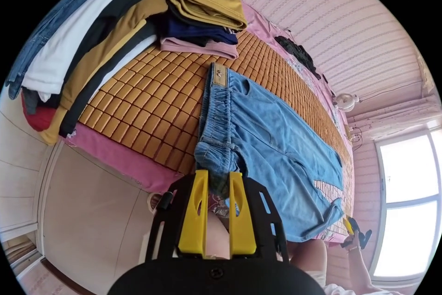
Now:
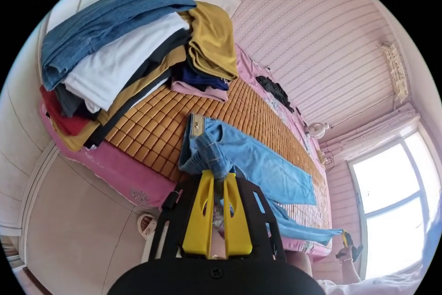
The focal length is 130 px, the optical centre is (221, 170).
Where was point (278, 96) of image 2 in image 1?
[302, 59]
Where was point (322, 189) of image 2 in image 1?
[348, 169]
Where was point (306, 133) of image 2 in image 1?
[334, 104]
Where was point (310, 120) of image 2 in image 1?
[338, 91]
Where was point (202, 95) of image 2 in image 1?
[203, 52]
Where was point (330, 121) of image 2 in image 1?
[359, 94]
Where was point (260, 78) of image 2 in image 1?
[280, 38]
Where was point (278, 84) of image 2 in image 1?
[301, 47]
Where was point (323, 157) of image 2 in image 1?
[350, 133]
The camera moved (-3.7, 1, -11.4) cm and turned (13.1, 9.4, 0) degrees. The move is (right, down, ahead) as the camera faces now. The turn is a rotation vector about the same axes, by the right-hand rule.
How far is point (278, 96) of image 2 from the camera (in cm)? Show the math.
Same point in image 1: (302, 59)
Lens distortion: too large to triangulate
Depth ≈ 131.5 cm
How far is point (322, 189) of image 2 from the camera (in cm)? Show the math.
Same point in image 1: (348, 169)
Lens distortion: too large to triangulate
Depth ≈ 132.1 cm
